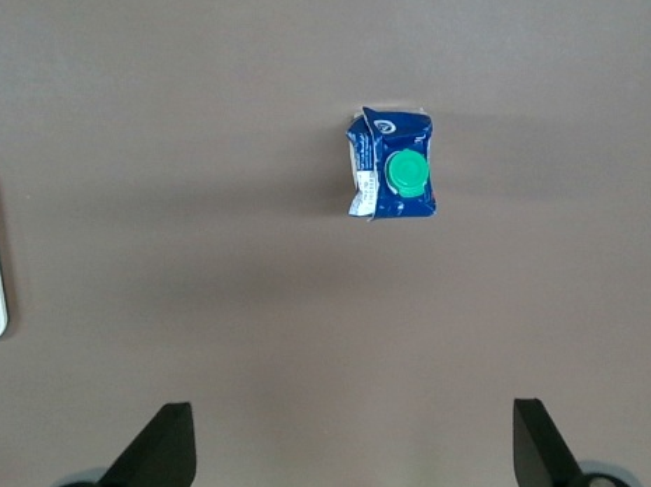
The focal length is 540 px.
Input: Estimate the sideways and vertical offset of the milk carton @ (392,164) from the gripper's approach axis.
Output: right 1.5cm, up 6.7cm
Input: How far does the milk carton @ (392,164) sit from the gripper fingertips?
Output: ~25.2cm
